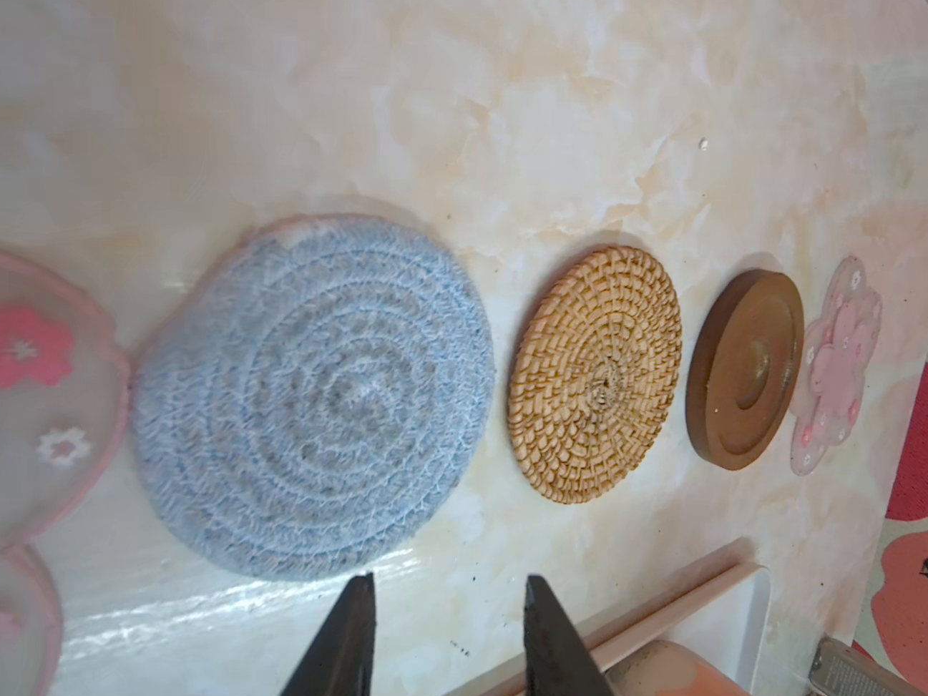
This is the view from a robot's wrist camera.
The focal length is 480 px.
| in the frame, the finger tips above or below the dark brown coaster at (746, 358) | below |
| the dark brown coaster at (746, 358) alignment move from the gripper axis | right by 6.7 inches and down by 2.0 inches |
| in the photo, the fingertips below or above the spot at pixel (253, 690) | above |
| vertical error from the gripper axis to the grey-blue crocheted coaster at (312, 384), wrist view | up by 0.5 inches |
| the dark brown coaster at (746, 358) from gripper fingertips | 9.8 inches |
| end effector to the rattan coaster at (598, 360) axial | 4.5 inches |
